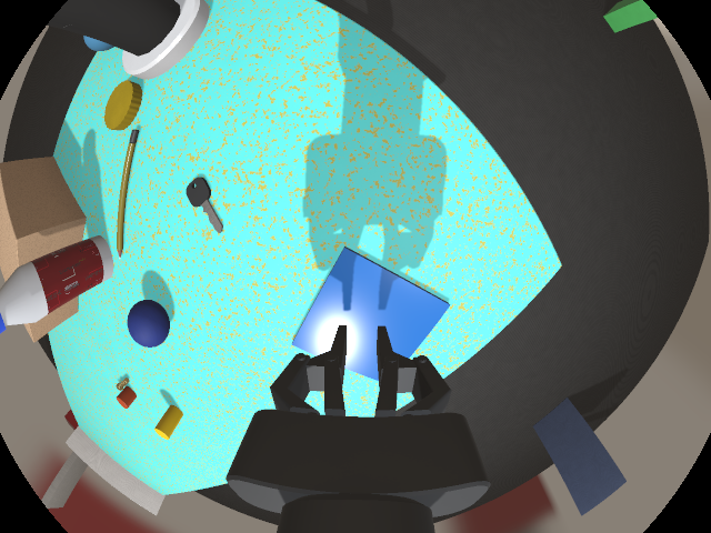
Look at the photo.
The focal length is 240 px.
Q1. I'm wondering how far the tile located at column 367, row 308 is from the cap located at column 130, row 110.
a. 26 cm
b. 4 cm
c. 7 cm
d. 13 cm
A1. a. 26 cm

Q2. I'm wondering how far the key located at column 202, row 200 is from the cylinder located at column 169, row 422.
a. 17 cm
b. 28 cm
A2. b. 28 cm

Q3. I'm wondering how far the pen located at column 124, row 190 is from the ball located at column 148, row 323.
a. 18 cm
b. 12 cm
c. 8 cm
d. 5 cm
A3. b. 12 cm

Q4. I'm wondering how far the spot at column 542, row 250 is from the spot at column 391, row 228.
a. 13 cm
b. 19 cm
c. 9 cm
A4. a. 13 cm

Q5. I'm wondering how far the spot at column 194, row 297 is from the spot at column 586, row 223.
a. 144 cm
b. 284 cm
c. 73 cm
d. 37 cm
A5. a. 144 cm

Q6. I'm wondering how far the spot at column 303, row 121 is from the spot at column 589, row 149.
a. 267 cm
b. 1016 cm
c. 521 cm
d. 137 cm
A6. d. 137 cm

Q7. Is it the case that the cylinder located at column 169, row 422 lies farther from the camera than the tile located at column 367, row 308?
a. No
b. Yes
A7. b. Yes

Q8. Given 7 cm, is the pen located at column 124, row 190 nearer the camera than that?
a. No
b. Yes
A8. a. No

